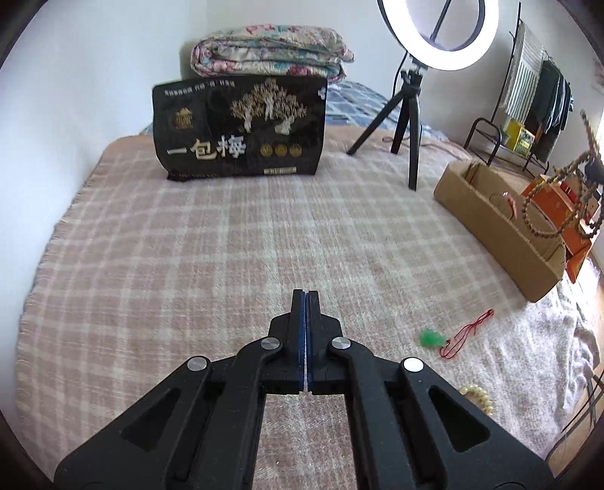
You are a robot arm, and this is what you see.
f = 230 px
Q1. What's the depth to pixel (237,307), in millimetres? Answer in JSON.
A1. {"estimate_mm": 186}

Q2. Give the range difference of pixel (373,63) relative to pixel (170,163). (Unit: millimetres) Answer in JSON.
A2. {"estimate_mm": 965}

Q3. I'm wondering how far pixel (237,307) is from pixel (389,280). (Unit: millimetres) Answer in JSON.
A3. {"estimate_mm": 148}

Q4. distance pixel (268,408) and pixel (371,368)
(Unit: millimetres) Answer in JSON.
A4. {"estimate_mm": 118}

